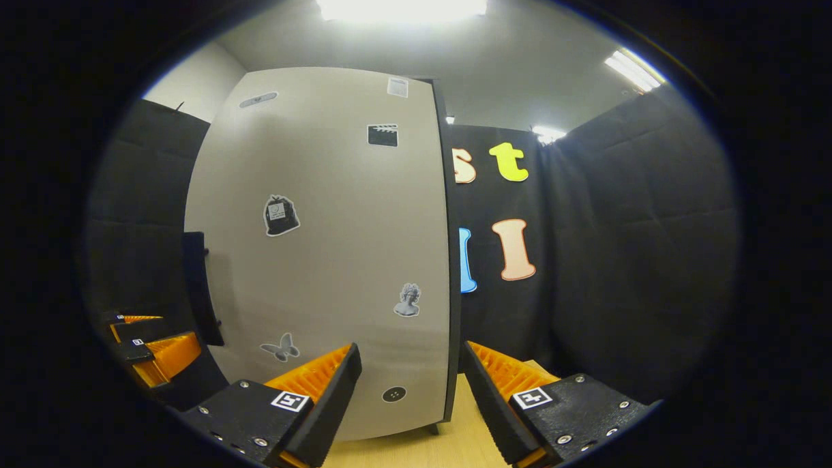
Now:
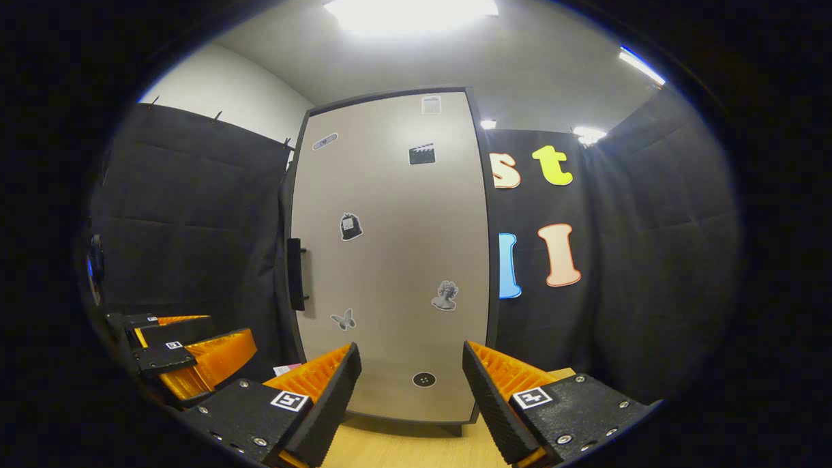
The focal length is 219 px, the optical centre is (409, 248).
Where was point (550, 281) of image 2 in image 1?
[505, 275]
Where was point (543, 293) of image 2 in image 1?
[499, 287]
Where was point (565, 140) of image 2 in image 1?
[523, 138]
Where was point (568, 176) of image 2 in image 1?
[524, 173]
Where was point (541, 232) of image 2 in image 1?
[495, 227]
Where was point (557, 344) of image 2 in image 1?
[516, 338]
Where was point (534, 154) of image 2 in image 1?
[491, 150]
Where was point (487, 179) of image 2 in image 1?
[448, 171]
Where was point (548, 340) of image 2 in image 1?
[506, 333]
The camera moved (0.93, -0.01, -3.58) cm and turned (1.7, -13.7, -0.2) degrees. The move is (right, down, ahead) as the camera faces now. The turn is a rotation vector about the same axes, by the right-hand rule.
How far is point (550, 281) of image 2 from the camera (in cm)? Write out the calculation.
Match in image 1: (505, 275)
Lens distortion: too large to triangulate
Estimated depth ≈ 82.8 cm
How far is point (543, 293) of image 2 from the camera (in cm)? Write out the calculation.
Match in image 1: (499, 287)
Lens distortion: too large to triangulate
Estimated depth ≈ 82.4 cm
